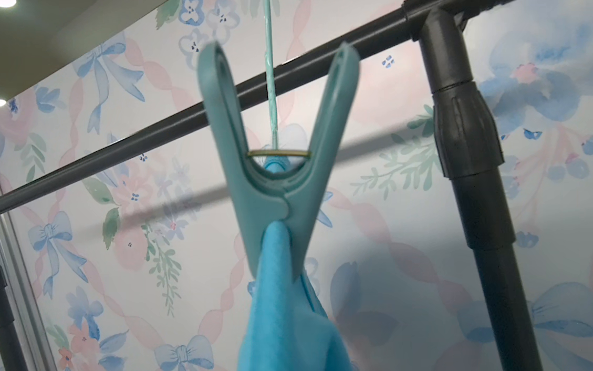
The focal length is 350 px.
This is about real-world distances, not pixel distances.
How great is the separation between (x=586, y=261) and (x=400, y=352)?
24.7cm

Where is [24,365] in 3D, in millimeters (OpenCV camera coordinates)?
(-364, 224, 462)

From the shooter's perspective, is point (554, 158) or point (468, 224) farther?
point (554, 158)

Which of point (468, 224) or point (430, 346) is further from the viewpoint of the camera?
point (430, 346)

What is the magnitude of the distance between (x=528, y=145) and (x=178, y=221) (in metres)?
0.538

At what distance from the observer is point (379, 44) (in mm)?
228

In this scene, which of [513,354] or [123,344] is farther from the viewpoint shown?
[123,344]

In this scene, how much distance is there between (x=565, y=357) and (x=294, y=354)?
497 mm

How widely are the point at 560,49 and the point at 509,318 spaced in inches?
12.25

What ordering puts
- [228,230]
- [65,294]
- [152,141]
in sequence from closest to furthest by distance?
1. [152,141]
2. [228,230]
3. [65,294]

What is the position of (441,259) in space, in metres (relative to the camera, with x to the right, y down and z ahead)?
(0.188, 0.089, 0.461)

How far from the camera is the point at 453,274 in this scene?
1.503ft

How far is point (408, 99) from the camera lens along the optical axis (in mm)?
453

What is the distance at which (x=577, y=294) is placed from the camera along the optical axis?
1.331 ft

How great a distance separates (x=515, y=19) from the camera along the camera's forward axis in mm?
398

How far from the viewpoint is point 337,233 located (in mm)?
514

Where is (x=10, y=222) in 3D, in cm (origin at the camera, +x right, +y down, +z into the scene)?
(-66.4, 8.0, 80.3)

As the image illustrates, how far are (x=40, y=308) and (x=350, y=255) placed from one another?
2.494 ft

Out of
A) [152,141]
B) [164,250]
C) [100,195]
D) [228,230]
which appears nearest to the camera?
[152,141]

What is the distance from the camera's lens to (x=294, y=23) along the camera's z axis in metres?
0.500

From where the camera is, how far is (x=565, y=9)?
14.94 inches

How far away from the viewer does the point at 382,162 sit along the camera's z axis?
1.562 feet

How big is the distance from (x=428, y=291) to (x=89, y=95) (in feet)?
2.215
